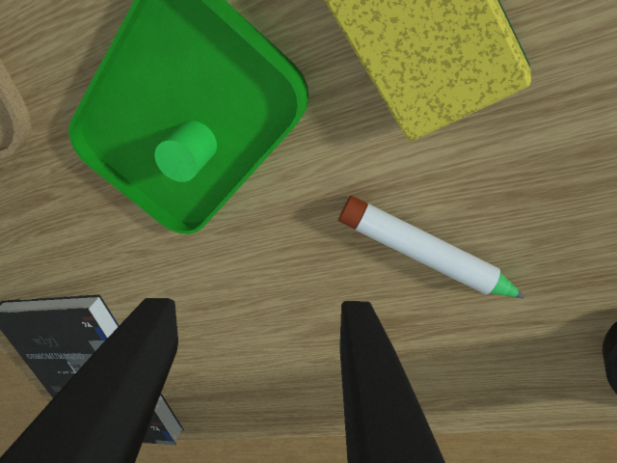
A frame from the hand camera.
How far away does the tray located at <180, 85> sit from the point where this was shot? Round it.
~34 cm.
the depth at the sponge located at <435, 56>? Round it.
~27 cm.
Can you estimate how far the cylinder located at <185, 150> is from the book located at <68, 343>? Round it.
~28 cm.
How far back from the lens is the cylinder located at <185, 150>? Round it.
~34 cm.
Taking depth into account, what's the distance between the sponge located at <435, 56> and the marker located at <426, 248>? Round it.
~12 cm.
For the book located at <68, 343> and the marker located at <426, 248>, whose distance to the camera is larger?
The book.
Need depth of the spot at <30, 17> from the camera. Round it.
~35 cm.
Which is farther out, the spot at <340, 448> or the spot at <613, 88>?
The spot at <340, 448>.
